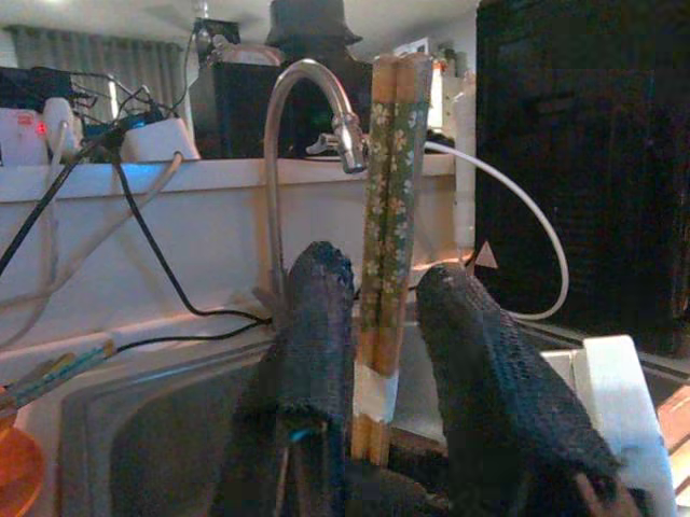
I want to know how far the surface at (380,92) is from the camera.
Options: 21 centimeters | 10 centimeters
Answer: 10 centimeters
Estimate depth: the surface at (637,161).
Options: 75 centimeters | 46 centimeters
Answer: 46 centimeters
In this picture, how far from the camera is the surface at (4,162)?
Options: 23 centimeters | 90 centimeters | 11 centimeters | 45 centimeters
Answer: 45 centimeters
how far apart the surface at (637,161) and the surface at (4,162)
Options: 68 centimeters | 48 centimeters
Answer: 68 centimeters
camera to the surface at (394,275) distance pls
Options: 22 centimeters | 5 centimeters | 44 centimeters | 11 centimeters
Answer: 11 centimeters
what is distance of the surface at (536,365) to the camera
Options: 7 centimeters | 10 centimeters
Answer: 7 centimeters
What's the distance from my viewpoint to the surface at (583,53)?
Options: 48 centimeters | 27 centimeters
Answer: 48 centimeters
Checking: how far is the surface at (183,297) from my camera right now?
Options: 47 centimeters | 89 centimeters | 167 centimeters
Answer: 47 centimeters
